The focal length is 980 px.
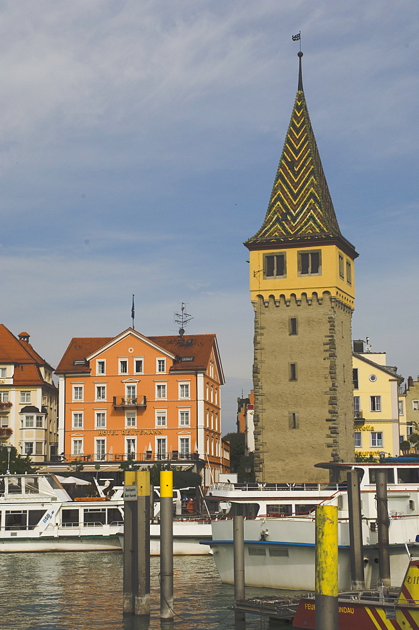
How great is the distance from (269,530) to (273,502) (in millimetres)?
4305

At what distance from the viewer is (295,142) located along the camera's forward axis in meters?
66.4

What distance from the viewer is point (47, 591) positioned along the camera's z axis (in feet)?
112

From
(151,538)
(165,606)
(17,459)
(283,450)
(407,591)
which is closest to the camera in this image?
(407,591)

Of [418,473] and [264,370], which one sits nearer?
[418,473]

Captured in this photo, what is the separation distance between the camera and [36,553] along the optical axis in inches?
2028

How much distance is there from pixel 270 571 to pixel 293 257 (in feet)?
104

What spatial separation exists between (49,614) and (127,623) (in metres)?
4.94

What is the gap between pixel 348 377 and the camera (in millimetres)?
63125

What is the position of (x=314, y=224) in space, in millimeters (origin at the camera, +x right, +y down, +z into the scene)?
(6719, -5809, 62781)

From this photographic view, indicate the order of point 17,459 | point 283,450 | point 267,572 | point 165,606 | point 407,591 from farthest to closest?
1. point 17,459
2. point 283,450
3. point 267,572
4. point 165,606
5. point 407,591

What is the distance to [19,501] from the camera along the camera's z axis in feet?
175

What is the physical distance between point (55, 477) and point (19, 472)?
50.5 ft

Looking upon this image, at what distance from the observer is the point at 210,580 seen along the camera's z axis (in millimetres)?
36969

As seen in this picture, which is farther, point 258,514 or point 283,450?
point 283,450

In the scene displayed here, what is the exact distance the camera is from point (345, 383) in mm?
62281

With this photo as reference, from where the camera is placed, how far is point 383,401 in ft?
247

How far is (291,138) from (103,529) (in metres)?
29.7

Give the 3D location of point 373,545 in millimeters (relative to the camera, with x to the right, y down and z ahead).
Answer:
(5330, 7484, 31672)

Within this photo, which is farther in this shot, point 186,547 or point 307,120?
point 307,120

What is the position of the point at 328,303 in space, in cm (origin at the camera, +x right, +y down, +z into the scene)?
(741, -69, 6084)

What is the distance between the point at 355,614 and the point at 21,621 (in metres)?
10.3

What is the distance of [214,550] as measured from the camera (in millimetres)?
35219
